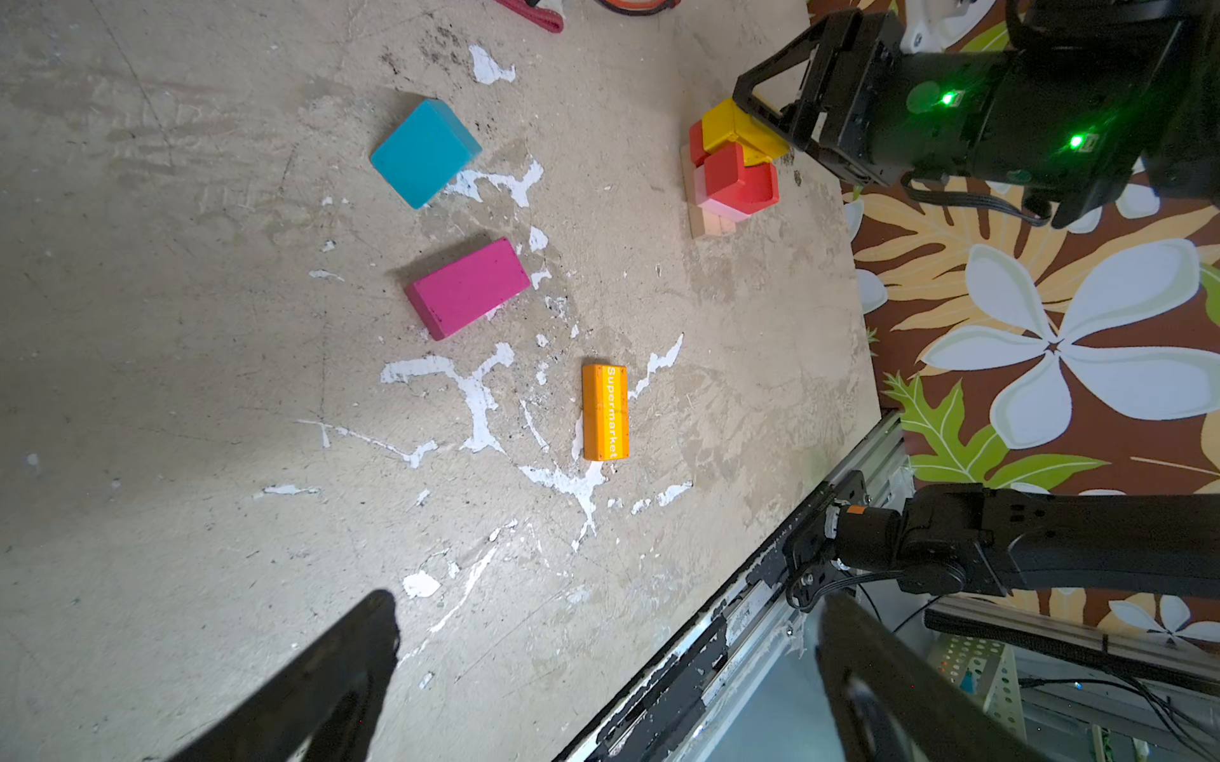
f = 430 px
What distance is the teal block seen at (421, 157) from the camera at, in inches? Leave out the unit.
8.4
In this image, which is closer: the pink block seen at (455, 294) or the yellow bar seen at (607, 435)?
pink block
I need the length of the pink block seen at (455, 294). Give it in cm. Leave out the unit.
6.1
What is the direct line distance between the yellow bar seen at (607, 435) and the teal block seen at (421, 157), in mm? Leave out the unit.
177
